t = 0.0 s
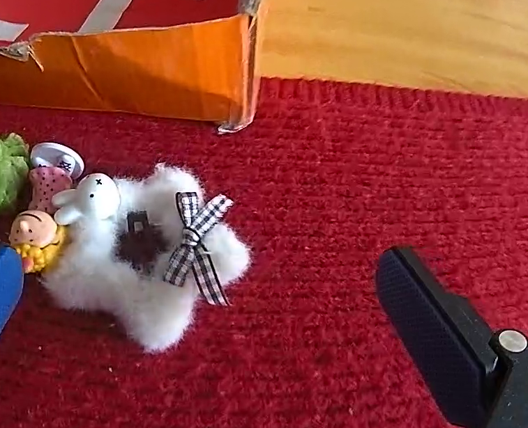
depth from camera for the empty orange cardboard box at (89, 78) 13.2 cm
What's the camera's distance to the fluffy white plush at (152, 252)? 12.7 cm
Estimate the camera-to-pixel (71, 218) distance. 12.3 cm
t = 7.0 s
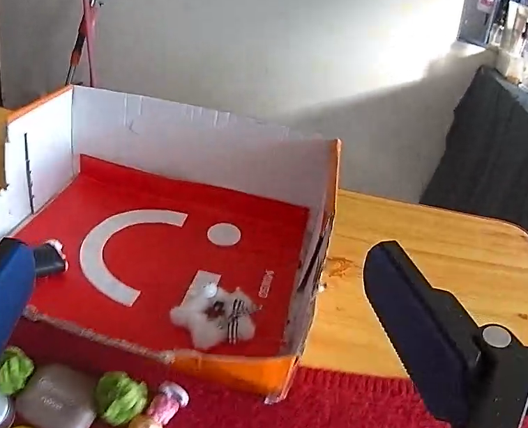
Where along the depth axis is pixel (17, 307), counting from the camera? 9.1 cm
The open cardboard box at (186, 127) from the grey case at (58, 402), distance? 27.1 cm
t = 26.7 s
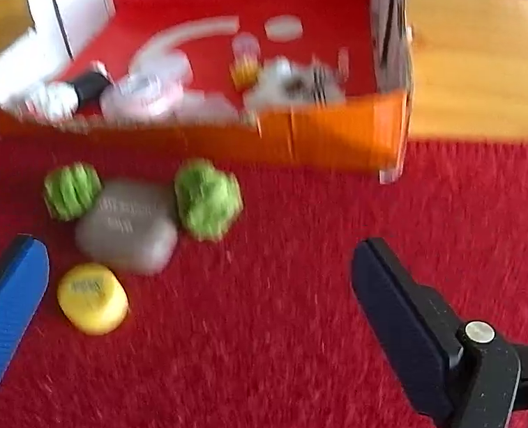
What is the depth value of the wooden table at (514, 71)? 28.4 cm
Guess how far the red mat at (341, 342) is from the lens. 16.5 cm
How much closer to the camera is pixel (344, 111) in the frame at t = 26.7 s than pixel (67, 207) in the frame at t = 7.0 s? 19.6 cm
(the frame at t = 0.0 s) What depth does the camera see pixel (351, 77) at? 19.1 cm
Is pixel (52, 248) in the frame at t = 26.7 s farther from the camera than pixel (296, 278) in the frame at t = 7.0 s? no
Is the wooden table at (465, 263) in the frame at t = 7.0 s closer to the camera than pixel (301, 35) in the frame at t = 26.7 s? no
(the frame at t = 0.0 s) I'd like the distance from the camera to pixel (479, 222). 15.1 cm
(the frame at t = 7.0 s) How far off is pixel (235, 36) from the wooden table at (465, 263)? 103.7 cm
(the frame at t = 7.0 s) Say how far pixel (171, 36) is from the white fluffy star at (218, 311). 113.6 cm
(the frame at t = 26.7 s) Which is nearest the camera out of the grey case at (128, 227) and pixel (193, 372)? pixel (193, 372)
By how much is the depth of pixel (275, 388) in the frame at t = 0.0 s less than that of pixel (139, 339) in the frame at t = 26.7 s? 5.0 cm
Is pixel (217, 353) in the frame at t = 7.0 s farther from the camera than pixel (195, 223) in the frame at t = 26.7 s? yes
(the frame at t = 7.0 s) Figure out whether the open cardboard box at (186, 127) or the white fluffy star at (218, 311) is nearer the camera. the white fluffy star
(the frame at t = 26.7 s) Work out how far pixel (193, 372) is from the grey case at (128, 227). 7.0 cm
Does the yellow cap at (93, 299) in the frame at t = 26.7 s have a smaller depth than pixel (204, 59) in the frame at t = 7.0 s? yes
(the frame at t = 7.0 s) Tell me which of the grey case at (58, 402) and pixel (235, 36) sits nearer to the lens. the grey case at (58, 402)
